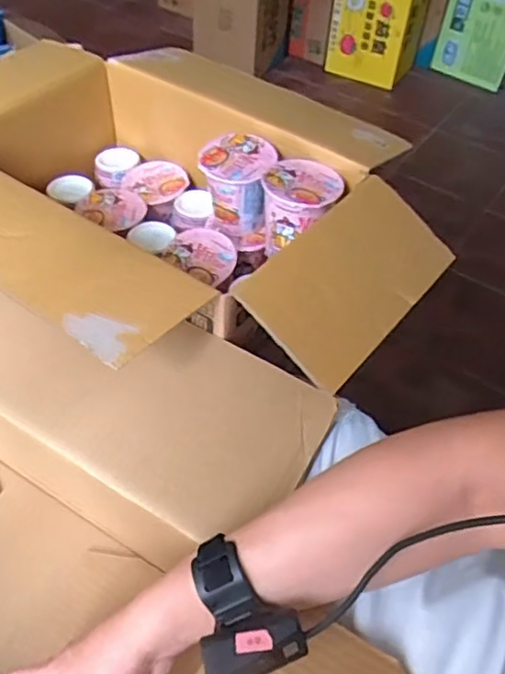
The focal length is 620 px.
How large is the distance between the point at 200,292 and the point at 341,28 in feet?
6.909

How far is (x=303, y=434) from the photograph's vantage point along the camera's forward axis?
0.581 m

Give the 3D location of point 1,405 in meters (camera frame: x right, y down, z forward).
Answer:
(-0.243, 0.066, 0.583)

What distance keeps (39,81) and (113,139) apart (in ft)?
0.459

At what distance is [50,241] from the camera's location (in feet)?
1.940

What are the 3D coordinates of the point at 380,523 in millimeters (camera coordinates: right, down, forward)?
(84, 123, 409)

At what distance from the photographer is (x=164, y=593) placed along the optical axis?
17.36 inches

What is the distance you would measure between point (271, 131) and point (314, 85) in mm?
1802

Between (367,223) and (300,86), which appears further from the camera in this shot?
(300,86)

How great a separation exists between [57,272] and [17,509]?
299mm

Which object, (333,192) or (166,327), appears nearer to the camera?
(166,327)

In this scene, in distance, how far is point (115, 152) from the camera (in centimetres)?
96.4

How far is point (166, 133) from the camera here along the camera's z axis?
92.7cm

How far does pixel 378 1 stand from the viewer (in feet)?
7.082

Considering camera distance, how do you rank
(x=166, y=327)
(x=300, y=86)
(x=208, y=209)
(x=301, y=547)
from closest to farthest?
(x=301, y=547) → (x=166, y=327) → (x=208, y=209) → (x=300, y=86)

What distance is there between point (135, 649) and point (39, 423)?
235mm

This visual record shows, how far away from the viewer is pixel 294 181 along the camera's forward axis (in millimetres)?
753

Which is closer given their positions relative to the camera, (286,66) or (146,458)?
(146,458)

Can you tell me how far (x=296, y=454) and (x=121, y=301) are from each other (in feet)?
0.700

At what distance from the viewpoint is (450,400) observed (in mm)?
1382

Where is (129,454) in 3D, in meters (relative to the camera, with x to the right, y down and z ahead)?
(-0.116, 0.110, 0.569)

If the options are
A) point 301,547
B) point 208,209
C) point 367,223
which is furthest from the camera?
point 208,209

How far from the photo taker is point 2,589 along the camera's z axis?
63.6 cm
